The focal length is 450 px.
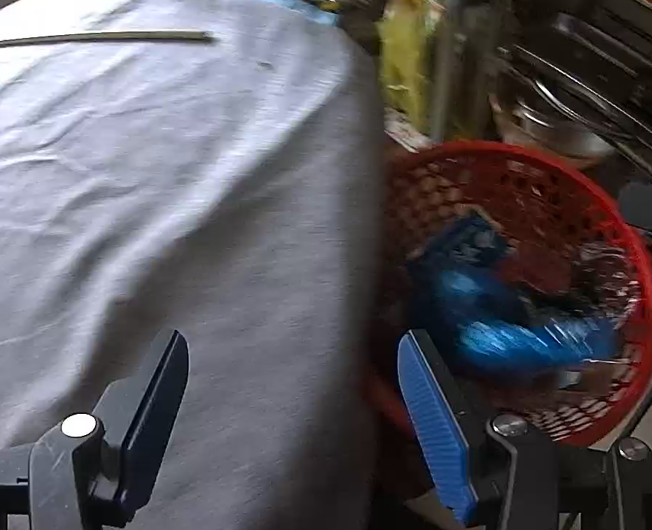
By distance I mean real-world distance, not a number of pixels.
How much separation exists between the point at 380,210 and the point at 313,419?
123 mm

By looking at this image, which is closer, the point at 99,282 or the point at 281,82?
the point at 99,282

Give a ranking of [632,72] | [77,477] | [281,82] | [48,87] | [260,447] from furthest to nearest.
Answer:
[632,72] → [48,87] → [281,82] → [260,447] → [77,477]

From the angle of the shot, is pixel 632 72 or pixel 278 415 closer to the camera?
pixel 278 415

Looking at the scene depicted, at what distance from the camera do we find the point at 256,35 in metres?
0.33

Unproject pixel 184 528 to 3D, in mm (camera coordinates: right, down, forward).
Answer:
(-57, 113, 161)

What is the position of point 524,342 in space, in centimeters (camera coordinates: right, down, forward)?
(10.6, 4.3, 22.2)

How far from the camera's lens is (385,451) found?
24.8 centimetres

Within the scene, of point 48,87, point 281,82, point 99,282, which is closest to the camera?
point 99,282

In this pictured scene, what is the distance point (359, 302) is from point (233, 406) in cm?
7.7

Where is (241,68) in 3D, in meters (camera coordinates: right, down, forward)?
(-0.065, -0.152, 0.322)

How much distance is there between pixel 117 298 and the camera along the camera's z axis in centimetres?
21.5

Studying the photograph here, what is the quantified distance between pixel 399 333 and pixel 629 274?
0.591 feet

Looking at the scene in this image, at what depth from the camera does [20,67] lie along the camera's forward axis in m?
0.38

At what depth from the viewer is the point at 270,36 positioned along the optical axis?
0.33 metres

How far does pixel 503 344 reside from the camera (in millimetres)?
225

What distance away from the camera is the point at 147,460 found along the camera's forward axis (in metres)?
0.08

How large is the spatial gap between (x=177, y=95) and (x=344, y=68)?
0.13 metres

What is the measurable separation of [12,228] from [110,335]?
0.13m

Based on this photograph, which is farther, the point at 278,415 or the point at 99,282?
the point at 99,282

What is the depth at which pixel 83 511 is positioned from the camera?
0.179 feet

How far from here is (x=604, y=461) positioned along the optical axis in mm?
70

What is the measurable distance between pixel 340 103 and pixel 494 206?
17.5 cm
